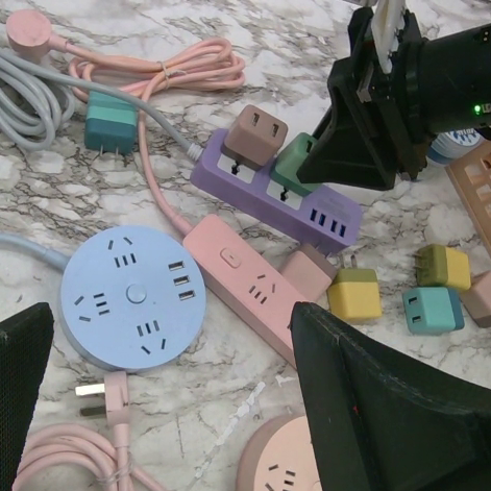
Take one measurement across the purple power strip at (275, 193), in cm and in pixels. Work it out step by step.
Real span ≈ 15.8 cm
Edges: (202, 153), (356, 237)
Span in pixels = √((356 - 202)² + (237 - 153)²) = 175 px
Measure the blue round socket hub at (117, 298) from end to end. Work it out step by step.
Real span ≈ 10.6 cm
Edges: (60, 298), (205, 298)
Span in pixels = 205 - 60 = 145 px
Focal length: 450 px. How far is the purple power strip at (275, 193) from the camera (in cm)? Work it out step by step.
Depth = focal length × real span / span in pixels = 450 × 15.8 / 175 = 40.6 cm
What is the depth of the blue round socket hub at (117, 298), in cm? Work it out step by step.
Depth = focal length × real span / span in pixels = 450 × 10.6 / 145 = 32.9 cm
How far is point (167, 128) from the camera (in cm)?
40.1
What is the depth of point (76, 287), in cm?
31.9
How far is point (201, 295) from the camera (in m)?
0.35
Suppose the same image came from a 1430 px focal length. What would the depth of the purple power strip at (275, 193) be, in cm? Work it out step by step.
Depth = focal length × real span / span in pixels = 1430 × 15.8 / 175 = 129.1 cm
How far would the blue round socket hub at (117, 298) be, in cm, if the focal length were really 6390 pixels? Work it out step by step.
Depth = focal length × real span / span in pixels = 6390 × 10.6 / 145 = 467.1 cm
